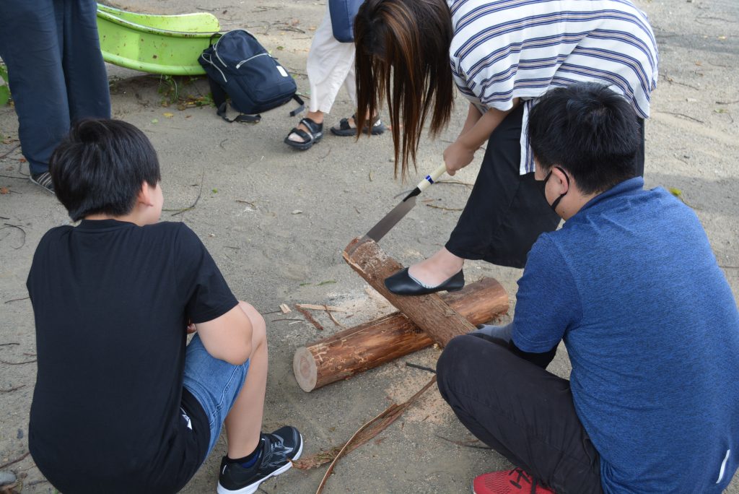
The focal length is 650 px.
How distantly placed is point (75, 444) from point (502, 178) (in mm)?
1575

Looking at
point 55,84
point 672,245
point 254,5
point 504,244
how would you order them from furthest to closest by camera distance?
point 254,5 > point 55,84 > point 504,244 > point 672,245

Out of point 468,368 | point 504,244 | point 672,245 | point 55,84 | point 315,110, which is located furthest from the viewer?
point 315,110

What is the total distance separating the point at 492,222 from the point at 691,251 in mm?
909

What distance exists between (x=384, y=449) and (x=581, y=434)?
790 mm

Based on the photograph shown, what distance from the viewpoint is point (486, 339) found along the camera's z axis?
2.09 meters

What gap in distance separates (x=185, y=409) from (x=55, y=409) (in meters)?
0.32

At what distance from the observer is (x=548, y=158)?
1671 mm

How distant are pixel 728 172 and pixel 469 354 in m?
3.29

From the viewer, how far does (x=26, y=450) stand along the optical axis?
6.98 feet

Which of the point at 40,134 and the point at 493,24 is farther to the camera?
the point at 40,134

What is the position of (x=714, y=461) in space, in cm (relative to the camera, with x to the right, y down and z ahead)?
(84, 52, 158)

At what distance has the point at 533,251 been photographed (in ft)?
5.32

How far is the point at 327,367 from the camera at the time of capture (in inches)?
94.5

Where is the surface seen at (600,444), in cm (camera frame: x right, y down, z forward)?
(58, 50, 164)

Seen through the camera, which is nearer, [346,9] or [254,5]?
[346,9]

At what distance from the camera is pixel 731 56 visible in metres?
6.39

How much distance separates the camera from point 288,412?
240 centimetres

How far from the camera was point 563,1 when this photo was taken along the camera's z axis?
2.05 meters

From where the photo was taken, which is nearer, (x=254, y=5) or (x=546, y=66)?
(x=546, y=66)

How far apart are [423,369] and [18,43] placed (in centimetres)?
260

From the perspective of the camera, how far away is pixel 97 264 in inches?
58.0

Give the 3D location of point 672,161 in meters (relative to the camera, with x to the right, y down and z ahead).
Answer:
(2.07, -0.58, 4.43)
